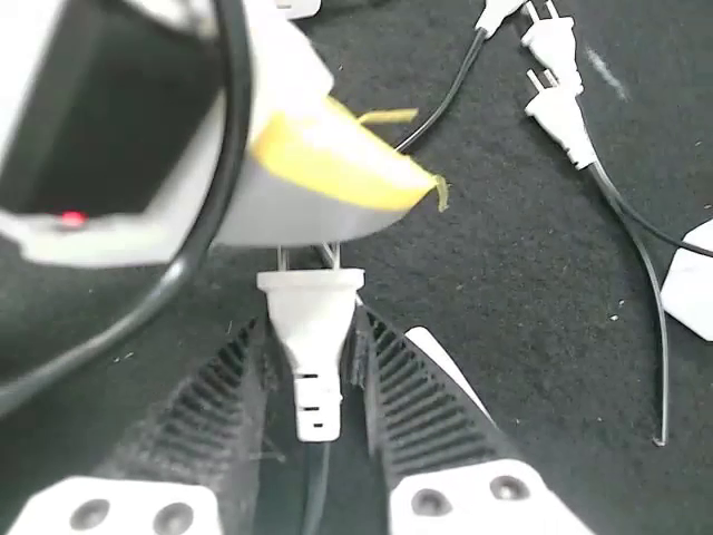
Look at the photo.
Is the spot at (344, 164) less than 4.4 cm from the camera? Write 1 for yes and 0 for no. 0
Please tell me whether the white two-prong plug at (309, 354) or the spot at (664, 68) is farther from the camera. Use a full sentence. In this photo, of the white two-prong plug at (309, 354) and the spot at (664, 68), the more distant one is the spot at (664, 68).
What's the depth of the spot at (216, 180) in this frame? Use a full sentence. Measured from the camera, the spot at (216, 180) is 7.4 cm away.
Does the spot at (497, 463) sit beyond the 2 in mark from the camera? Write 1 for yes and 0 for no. 1
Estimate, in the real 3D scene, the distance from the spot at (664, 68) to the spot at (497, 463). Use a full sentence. Measured point to point, the spot at (664, 68) and the spot at (497, 463) are 28.1 cm apart.
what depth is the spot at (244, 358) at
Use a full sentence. The camera sees the spot at (244, 358) at a depth of 10.5 cm.
